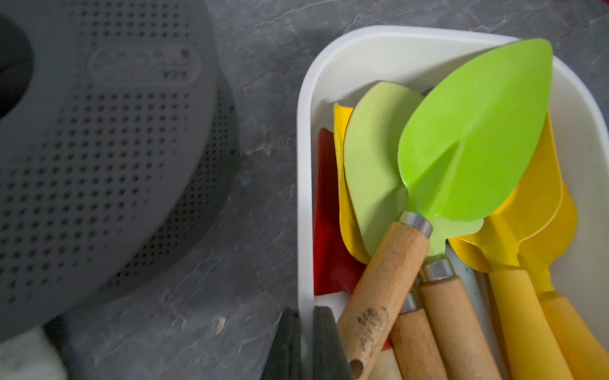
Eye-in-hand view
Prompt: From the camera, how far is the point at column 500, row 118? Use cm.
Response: It's roughly 13.1 cm from the lens.

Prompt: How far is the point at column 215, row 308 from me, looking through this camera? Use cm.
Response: Around 14.6 cm.

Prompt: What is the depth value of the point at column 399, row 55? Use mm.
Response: Somewhere near 135 mm.

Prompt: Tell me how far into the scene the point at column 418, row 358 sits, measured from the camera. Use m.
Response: That's 0.117 m.

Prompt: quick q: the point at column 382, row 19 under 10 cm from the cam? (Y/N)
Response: N

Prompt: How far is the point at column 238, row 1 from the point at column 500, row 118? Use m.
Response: Around 0.199 m, point to point.

